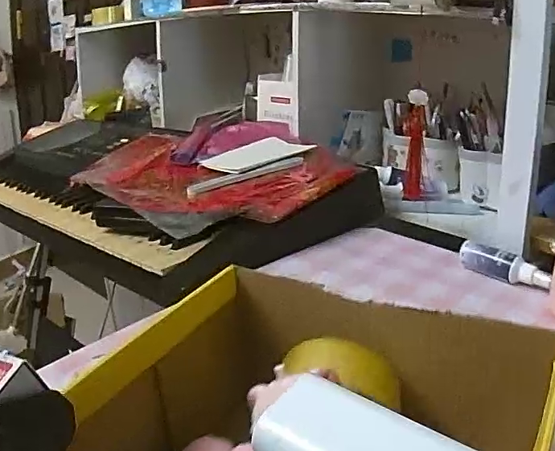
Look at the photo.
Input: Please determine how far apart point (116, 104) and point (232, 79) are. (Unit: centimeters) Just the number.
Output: 33.5
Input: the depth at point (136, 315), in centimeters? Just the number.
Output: 157.5
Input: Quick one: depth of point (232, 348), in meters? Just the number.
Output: 0.441
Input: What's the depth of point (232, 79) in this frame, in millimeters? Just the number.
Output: 1365
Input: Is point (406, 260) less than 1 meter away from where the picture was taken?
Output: yes
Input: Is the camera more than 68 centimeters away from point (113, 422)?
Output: no
